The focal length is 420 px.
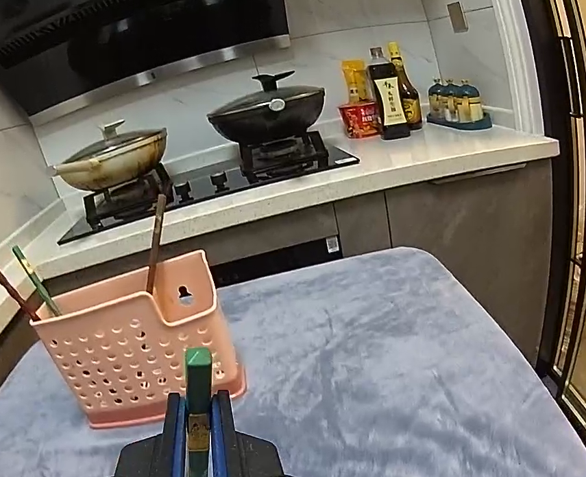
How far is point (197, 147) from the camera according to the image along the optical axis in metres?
1.387

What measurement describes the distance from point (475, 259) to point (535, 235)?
216mm

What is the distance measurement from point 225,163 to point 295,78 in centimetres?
38.2

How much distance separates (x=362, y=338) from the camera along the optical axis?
1.527ft

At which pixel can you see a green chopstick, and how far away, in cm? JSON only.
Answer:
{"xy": [198, 459], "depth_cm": 10.4}

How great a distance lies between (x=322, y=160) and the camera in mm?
1044

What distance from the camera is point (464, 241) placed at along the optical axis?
0.997 meters

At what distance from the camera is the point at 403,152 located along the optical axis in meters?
1.030

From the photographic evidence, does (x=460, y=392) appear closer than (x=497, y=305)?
Yes

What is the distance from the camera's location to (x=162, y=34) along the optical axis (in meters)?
1.139

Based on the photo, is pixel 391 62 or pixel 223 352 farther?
pixel 391 62

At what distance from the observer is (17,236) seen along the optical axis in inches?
38.39

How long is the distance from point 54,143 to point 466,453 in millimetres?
1472

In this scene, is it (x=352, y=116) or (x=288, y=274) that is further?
(x=352, y=116)

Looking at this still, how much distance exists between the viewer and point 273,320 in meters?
0.540

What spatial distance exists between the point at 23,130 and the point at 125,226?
64.8 cm

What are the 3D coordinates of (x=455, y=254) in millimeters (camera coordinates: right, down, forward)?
(408, 29, 1008)

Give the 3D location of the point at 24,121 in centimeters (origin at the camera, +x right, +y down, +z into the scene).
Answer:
(-87.3, -43.2, 119.1)
